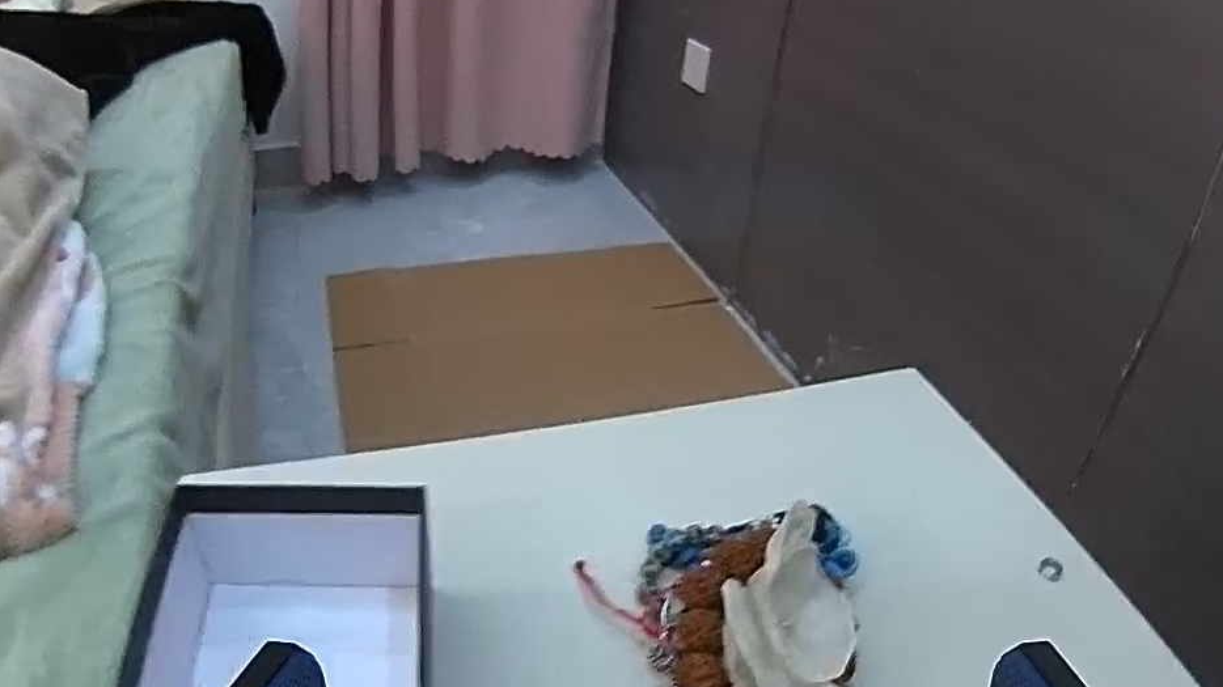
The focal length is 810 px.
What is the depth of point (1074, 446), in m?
0.771
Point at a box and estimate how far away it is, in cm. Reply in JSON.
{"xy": [322, 569], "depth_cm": 31.1}
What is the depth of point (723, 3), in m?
1.276
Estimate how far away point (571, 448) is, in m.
0.414
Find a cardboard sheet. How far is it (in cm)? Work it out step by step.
Position in the image: (533, 339)
Edge pixels: (336, 364), (732, 316)
Span in pixels = √((732 - 336)² + (364 - 316)²) = 399 px
Real span ≈ 66.4 cm
Depth = focal length · real span / span in pixels = 810 · 66.4 / 399 = 134.8 cm
